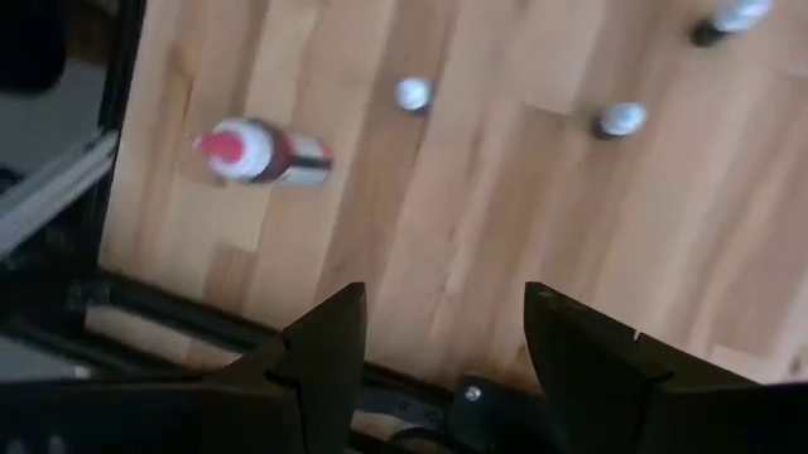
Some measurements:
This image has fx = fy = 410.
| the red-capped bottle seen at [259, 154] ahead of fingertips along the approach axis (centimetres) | 10.5 |
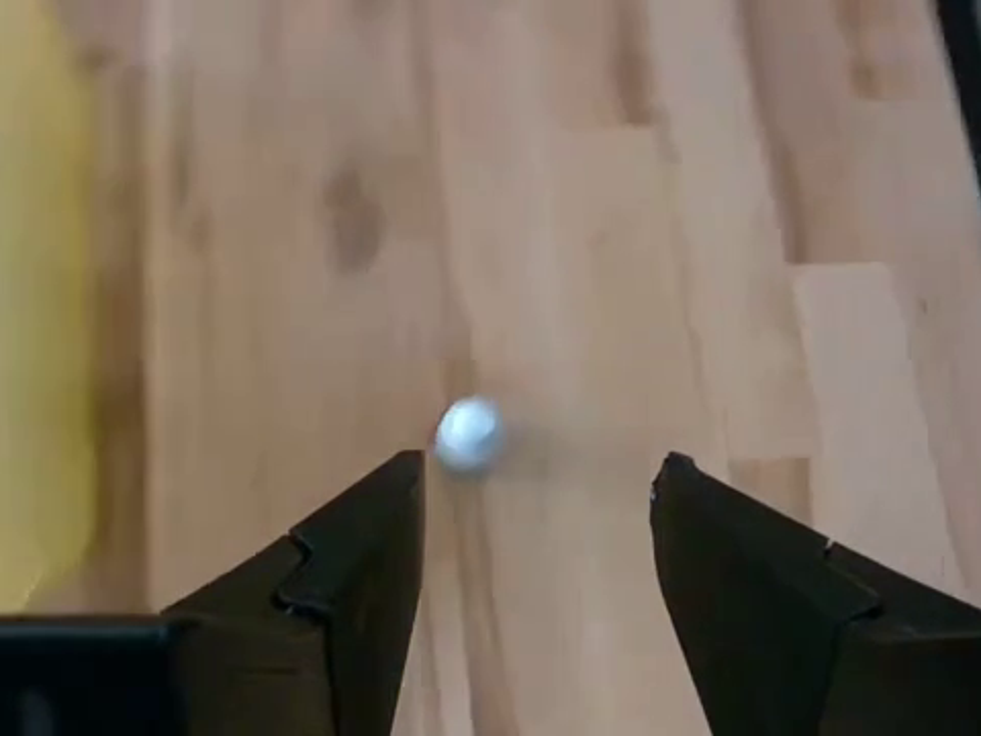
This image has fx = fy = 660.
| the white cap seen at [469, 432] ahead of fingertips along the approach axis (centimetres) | 6.6 |
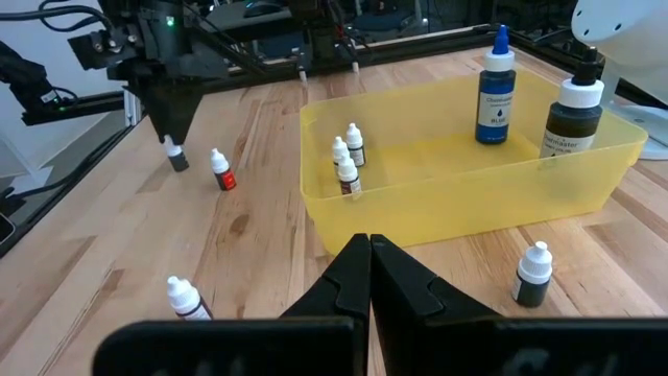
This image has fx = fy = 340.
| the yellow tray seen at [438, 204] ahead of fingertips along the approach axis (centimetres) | 13.5 |
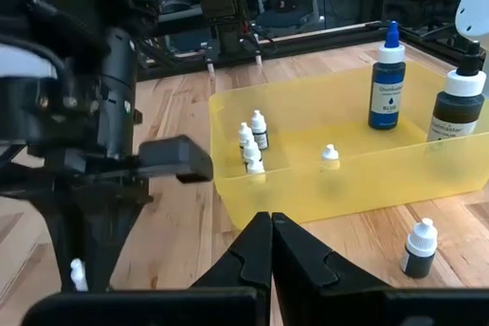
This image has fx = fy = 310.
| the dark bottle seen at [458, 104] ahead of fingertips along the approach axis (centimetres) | 16.0 |
